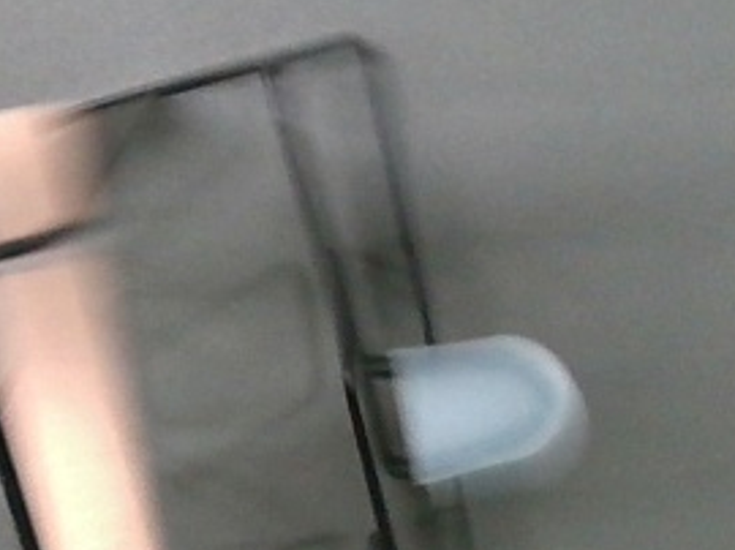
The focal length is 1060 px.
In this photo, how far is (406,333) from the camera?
12.27 inches

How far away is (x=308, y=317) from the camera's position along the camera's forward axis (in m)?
0.307

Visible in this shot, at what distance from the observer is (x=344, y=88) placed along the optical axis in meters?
0.293

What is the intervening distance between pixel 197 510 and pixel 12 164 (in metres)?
0.217

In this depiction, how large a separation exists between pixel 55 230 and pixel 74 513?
0.035m

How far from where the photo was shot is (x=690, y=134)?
31.0 centimetres

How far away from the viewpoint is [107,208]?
0.955ft

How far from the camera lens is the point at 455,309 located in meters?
0.312

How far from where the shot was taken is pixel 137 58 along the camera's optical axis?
0.283m

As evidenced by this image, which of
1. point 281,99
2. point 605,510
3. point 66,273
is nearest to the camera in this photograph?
point 66,273

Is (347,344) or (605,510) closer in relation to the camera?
(347,344)

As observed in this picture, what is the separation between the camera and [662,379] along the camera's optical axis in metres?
0.326

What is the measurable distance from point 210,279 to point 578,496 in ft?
0.432

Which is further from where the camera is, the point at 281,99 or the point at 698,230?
the point at 698,230

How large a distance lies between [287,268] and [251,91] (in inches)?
1.99

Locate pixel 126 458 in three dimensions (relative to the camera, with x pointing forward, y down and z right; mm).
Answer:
(128, 23, -30)

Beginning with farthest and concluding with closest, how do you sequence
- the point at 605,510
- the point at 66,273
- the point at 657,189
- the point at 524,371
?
the point at 605,510 → the point at 657,189 → the point at 524,371 → the point at 66,273

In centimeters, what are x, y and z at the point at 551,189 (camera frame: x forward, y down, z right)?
(30.8, -2.4, 5.0)

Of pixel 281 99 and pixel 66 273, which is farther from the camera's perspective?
pixel 281 99

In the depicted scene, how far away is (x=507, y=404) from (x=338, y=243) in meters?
0.145

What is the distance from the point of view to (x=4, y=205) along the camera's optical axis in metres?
0.117

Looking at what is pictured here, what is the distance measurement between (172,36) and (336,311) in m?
0.089

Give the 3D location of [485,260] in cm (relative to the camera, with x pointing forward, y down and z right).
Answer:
(31.0, -0.4, 3.3)
